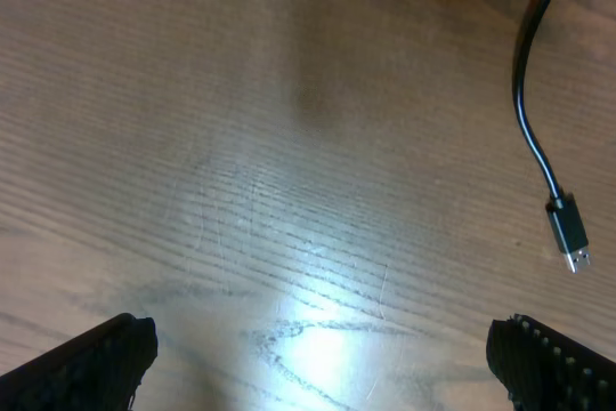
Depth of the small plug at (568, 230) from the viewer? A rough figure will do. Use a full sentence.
In camera coordinates, the small plug at (568, 230) has a depth of 8 inches.
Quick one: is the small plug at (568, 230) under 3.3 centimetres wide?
yep
